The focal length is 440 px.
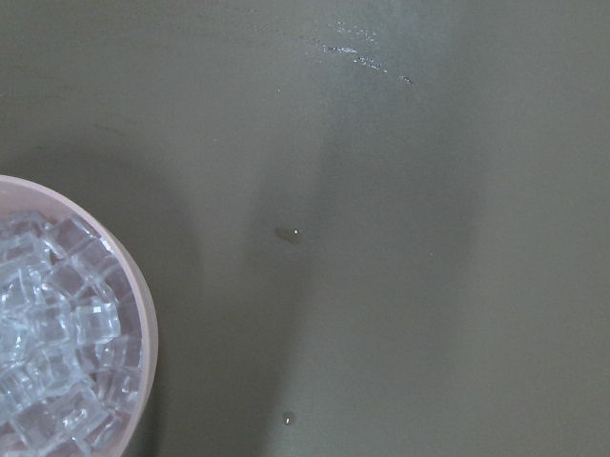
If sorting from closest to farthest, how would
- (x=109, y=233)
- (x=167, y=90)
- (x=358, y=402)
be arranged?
(x=109, y=233), (x=358, y=402), (x=167, y=90)

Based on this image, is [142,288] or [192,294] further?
[192,294]

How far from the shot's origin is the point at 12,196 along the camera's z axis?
0.887 ft

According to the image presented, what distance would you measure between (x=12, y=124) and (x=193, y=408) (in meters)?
0.264

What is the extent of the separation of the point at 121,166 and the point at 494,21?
32.2 cm

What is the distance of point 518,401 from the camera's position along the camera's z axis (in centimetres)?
32.3

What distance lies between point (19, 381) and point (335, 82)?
0.982 ft

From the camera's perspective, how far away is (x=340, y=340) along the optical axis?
1.077 ft

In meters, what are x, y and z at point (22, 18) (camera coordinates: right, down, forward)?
(-0.234, -0.172, 0.360)

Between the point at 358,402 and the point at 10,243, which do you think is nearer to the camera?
the point at 10,243

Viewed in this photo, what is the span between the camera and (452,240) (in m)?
0.337

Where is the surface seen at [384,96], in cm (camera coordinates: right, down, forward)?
(6.2, -10.4, 35.1)

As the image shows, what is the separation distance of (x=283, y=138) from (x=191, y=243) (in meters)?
0.109

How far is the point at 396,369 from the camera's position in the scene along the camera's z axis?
0.326m

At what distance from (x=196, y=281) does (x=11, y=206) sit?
0.130 m

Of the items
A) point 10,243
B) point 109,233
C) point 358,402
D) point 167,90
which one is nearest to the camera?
point 109,233

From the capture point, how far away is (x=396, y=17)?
14.17 inches

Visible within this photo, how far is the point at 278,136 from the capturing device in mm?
347

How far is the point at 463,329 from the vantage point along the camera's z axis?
12.95 inches

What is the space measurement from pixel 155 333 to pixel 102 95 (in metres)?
0.202

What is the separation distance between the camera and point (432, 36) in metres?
0.358

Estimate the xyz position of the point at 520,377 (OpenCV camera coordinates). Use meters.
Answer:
(0.158, 0.111, 0.325)

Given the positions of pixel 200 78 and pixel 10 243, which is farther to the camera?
pixel 200 78
